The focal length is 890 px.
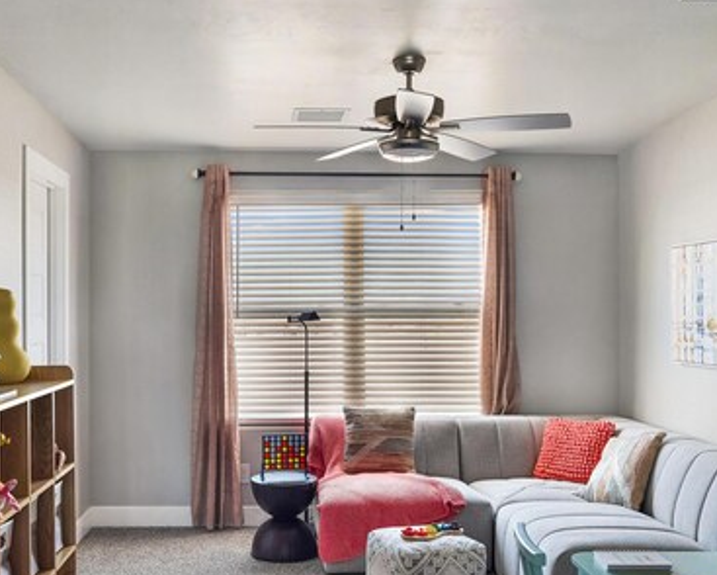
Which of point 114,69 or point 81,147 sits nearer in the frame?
point 114,69

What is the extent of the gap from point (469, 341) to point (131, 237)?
2.47 meters

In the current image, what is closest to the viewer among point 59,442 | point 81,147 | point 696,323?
point 59,442

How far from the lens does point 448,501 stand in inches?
195

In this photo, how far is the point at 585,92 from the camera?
4769 mm

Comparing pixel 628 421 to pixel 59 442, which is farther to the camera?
pixel 628 421

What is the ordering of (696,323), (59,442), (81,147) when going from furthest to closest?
(81,147) > (696,323) > (59,442)

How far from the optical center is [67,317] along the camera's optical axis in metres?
5.52

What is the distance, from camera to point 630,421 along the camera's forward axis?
5.76 meters

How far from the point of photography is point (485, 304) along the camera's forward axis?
6.23 m

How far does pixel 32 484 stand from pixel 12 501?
513 mm

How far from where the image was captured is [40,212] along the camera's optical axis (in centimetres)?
533

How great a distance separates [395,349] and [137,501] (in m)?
2.10

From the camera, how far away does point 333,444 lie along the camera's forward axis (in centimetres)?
575

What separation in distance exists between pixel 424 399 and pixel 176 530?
194 cm

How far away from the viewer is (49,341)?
5410 millimetres

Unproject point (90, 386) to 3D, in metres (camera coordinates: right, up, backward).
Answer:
(-1.84, -0.68, -6.10)

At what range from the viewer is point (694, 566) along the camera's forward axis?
112 inches

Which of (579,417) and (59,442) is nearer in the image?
(59,442)

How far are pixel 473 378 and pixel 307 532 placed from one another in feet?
5.72

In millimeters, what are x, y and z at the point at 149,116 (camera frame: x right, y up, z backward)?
(-1198, 970, -5232)

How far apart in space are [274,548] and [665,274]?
9.59ft

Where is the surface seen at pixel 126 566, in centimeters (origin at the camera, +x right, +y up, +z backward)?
(-136, -162, -509)
